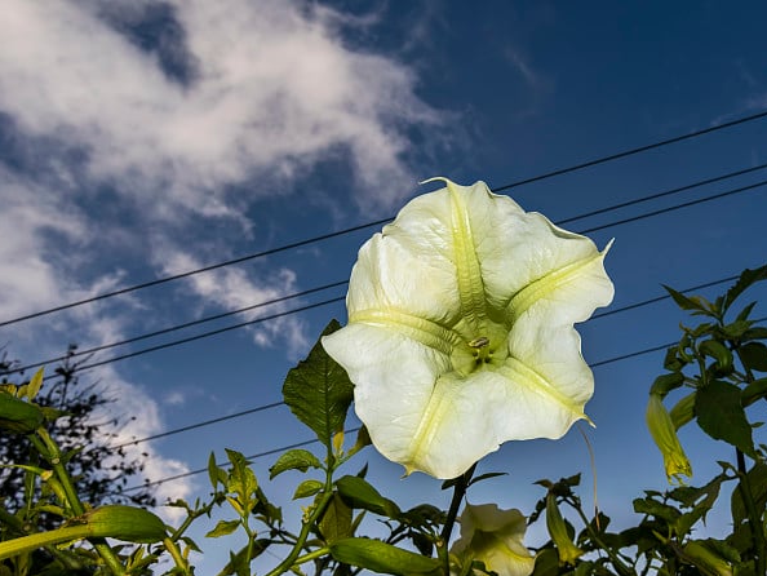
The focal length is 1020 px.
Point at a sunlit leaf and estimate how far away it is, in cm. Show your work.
Position in the image: (319, 391)
Edge pixels: (328, 323), (329, 450)
Apparent span = √((329 − 328)² + (450 − 323)²) = 127 px
Real span ≈ 7.3 cm
Distance from the camera = focal length × real span / apparent span = 1020 × 7.3 / 127 = 58.6 cm
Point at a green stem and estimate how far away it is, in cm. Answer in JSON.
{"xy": [103, 554], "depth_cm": 51.7}
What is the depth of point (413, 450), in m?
0.553
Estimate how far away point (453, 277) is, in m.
0.618
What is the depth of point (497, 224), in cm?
60.6
